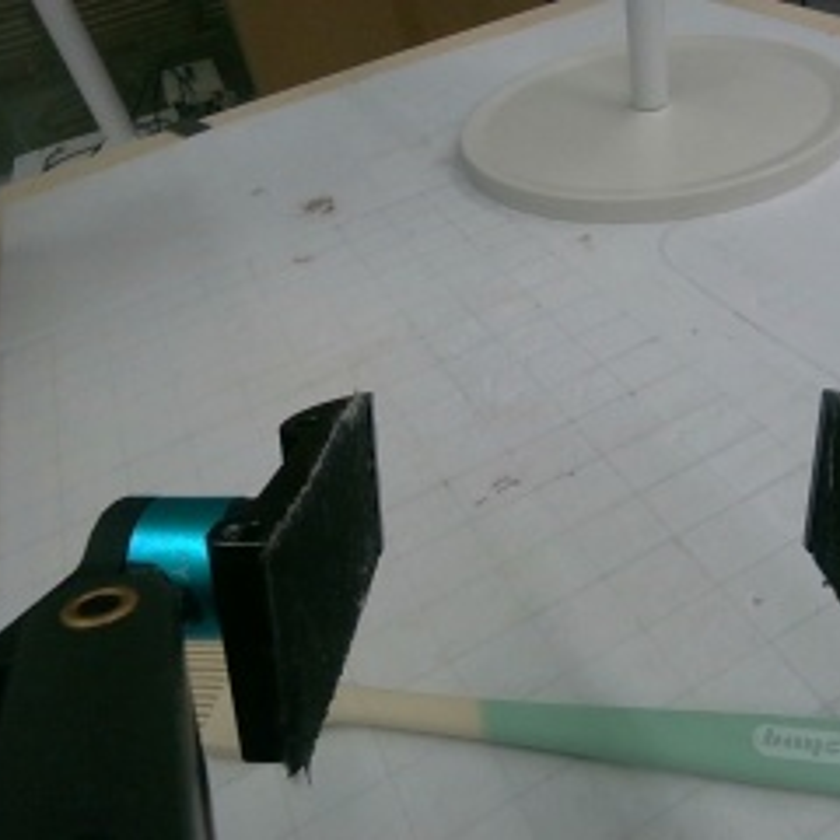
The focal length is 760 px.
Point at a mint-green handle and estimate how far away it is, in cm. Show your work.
Location: (803, 754)
Opposite edges: (727, 778), (734, 715)
Size in the image = √((734 − 727)² + (778 − 715)²) = 63 px
Physical size ≈ 1.3 cm
Depth = focal length × physical size ÷ size in the image = 760 × 1.3 ÷ 63 = 15.7 cm
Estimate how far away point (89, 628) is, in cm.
6.1
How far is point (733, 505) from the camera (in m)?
0.217
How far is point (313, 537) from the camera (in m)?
0.080
